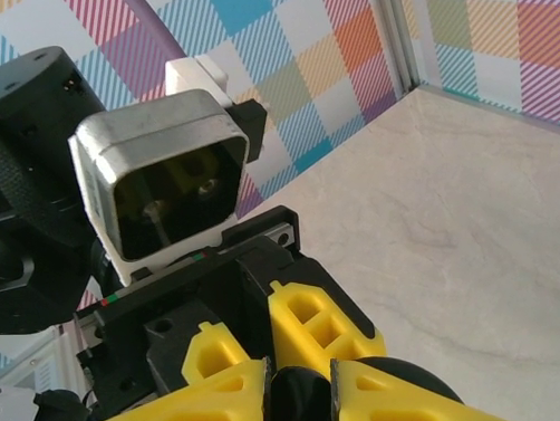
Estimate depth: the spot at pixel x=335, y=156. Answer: About 791 millimeters from the camera.
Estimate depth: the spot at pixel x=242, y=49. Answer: About 713 millimeters from the camera.
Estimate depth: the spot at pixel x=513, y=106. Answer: About 700 millimeters from the camera.
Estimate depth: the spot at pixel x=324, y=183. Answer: About 751 millimeters from the camera.
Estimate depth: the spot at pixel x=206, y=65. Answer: About 154 millimeters from the camera.
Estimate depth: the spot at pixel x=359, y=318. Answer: About 149 millimeters from the camera.
